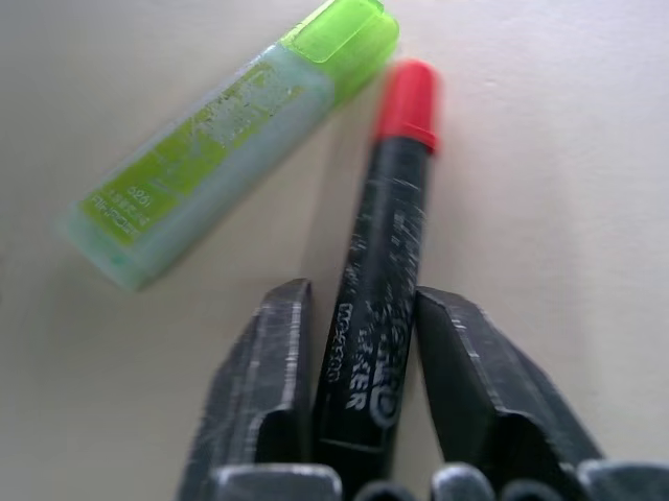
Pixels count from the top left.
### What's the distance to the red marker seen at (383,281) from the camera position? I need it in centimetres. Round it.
9 cm

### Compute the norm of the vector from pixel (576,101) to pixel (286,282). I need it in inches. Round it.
4 in

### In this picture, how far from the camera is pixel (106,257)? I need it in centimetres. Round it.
9 cm

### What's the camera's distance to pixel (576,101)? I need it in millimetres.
135 mm

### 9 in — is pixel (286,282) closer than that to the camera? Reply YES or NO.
YES

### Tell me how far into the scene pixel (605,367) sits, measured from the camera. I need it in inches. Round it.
4 in

